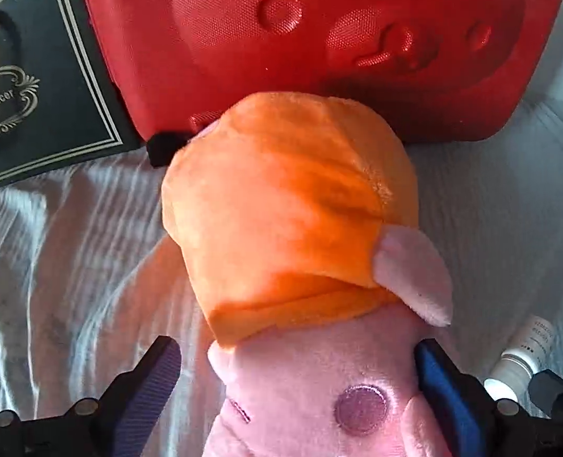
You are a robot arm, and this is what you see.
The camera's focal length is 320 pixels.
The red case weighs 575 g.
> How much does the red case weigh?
The red case weighs 575 g.
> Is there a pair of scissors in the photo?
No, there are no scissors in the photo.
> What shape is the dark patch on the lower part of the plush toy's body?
The patch is round.
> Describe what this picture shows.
A pink plush toy with an orange head covering lies on a pale sheet between the gripper's fingers, with a red case, a dark item with a pale border and a small white bottle around it.
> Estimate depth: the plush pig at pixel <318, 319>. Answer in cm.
9.6
